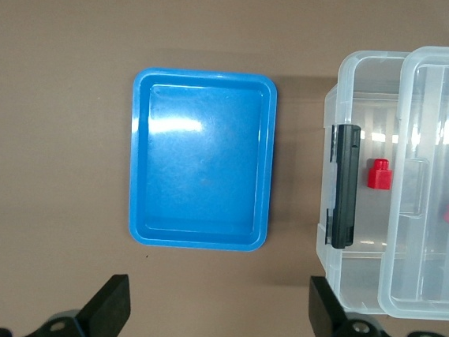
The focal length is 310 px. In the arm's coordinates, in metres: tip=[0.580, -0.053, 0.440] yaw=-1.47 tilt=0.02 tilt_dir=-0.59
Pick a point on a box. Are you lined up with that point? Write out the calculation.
Box: pixel (402, 115)
Spot straight below the gripper: (230, 194)
Gap right in the image ≈ 0.251 m
Gap up in the image ≈ 0.128 m
Image right, in the arm's axes = (cos(yaw), sin(yaw)) = (cos(-1.47), sin(-1.47)) = (0.101, -0.995)
Image up, in the arm's axes = (-sin(yaw), cos(yaw)) = (0.995, 0.101)
Move = gap right × image right + gap up × image up = 0.251 × (0.101, -0.995) + 0.128 × (0.995, 0.101) = (0.153, -0.237) m
Goal = tip + move = (0.580, -0.053) + (0.153, -0.237) = (0.733, -0.290) m
Distance to move = √(0.153² + (-0.237)²) = 0.282 m
Lined up (within 0.02 m)? 0.282 ≥ 0.02, so no
